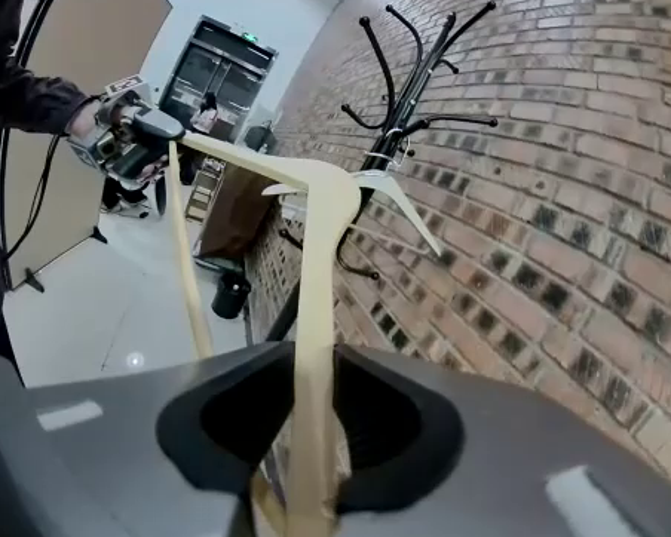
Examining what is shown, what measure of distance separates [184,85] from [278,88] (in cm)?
206.5

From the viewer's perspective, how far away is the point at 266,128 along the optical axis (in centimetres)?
254.9

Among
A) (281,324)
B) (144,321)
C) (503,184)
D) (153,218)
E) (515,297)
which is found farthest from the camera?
(153,218)

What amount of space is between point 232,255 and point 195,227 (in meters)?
0.968

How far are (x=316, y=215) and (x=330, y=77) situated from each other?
2.282 metres

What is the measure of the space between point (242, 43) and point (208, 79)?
107.6cm

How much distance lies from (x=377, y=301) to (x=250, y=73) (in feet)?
17.694

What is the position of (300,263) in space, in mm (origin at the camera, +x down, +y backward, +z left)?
(-26, -1175, 182)

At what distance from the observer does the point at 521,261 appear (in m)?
0.390

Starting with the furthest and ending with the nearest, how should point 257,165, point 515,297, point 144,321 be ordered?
point 144,321, point 515,297, point 257,165

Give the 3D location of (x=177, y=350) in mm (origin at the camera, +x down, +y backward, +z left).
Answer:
(517, -1134, 913)

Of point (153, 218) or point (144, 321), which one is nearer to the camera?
point (144, 321)

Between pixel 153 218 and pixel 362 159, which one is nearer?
pixel 362 159

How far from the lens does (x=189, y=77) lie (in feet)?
10.177

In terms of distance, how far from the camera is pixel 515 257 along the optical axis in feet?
1.314

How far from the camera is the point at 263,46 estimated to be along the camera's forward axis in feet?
10.416

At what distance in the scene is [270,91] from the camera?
12.261ft

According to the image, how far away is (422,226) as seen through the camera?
49.9cm

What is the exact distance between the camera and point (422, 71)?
38.5 centimetres

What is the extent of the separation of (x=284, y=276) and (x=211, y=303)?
0.753 meters

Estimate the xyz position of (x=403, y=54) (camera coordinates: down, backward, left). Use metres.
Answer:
(-1.073, -0.829, -0.378)

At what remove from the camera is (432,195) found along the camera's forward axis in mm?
602

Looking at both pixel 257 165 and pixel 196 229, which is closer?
pixel 257 165
